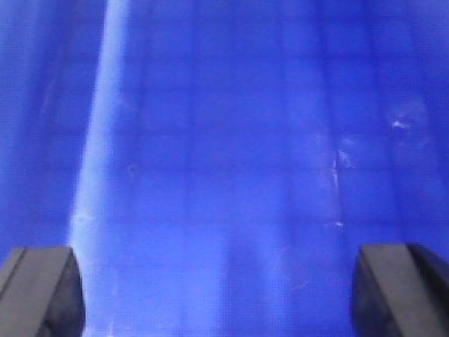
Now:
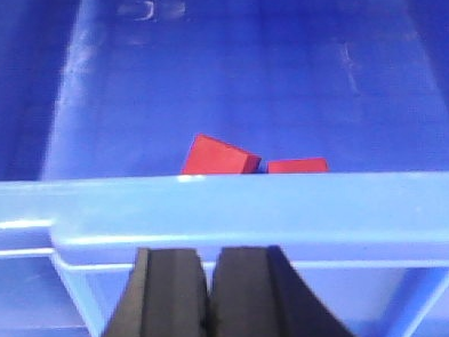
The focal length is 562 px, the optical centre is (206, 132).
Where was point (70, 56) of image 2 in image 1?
[78, 234]
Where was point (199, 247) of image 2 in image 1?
out of view
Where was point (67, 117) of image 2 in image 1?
out of view
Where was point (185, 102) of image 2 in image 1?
[239, 331]
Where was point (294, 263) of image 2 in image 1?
out of view
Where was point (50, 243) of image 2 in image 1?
out of view
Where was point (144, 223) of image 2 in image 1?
out of view
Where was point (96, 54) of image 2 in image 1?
[114, 230]
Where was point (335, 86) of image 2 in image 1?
out of view
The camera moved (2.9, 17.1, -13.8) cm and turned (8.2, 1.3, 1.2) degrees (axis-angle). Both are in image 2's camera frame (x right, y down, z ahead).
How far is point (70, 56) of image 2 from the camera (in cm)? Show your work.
Same point in image 1: (78, 234)
Lens distortion: small
Without the rotation = (78, 234) rotated by (-8.2, -1.3, -1.2) degrees = (62, 324)
Disparity in y = 324 - 56 = 268 px
Pixels from centre = 324 - 132 = 192 px
Depth = (focal length * move down - pixels from centre * move ahead) / disparity = (562 * 17.1 - 192 * (-13.8)) / 268 = (9610.2 - (-2649.6)) / 268 = 12259.8 / 268 = 45.7 cm
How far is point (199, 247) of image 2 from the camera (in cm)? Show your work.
Same point in image 1: out of view, so can't triangulate
Depth by eye: about 16.4 cm
